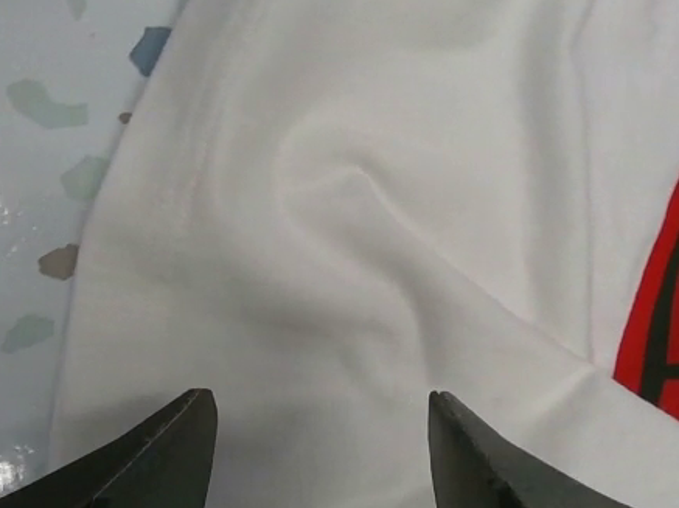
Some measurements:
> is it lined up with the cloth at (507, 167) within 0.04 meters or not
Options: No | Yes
No
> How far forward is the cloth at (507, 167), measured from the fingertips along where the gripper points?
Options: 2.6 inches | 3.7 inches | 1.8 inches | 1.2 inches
3.7 inches
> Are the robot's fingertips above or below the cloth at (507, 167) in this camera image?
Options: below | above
below
